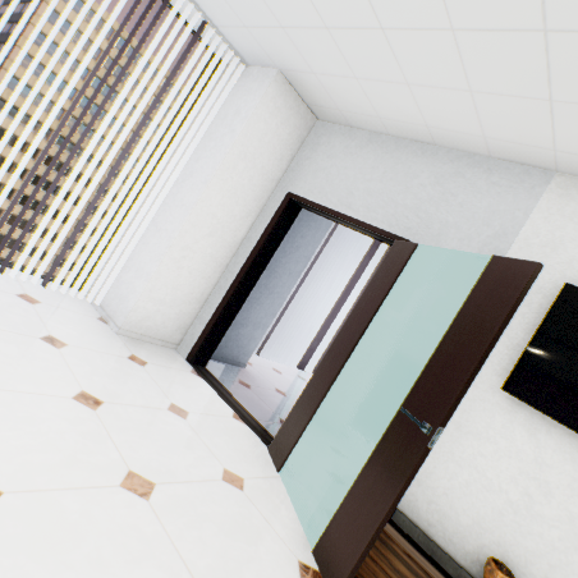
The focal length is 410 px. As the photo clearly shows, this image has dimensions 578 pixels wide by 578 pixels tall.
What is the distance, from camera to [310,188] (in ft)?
14.0

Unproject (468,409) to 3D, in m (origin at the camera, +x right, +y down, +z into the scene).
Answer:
(1.22, 0.82, 2.77)

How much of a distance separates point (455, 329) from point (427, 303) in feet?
2.68

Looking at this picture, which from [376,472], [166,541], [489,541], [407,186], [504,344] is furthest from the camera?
[407,186]

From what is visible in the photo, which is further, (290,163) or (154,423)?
(290,163)

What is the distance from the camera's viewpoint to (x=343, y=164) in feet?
13.5

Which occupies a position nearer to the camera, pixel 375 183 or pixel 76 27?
pixel 375 183

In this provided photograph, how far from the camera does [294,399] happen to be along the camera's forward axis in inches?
215

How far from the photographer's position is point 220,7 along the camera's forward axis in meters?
3.49

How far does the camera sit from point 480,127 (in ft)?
9.74

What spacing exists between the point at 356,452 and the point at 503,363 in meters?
1.24

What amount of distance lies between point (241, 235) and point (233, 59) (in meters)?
1.86

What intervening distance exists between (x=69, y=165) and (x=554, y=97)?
73.2 meters

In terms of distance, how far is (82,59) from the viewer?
194 ft

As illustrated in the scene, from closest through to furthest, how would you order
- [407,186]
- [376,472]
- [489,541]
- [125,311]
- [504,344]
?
[376,472] < [489,541] < [504,344] < [407,186] < [125,311]

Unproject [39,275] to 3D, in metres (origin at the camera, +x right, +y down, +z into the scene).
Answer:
(-2.57, -0.14, 4.25)

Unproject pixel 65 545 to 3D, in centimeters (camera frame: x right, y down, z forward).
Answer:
(-85, 98, 159)

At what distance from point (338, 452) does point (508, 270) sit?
1.85 meters

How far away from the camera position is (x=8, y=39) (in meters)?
58.0

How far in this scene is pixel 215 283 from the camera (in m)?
4.55

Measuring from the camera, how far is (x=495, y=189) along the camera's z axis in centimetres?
315

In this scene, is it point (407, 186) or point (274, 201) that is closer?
point (407, 186)

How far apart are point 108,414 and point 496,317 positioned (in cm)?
236
